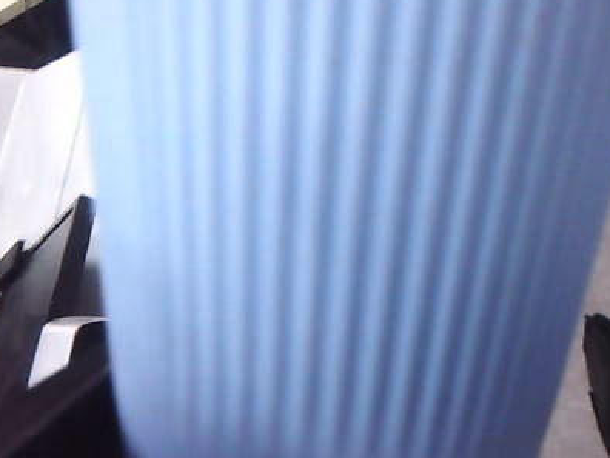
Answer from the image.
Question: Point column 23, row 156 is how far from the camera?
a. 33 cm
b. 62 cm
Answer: b. 62 cm

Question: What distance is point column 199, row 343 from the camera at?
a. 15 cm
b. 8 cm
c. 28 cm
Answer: b. 8 cm

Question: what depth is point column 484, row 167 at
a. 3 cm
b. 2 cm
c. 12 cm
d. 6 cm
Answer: d. 6 cm

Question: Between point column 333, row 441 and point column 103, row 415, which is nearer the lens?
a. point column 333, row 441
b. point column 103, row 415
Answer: a. point column 333, row 441

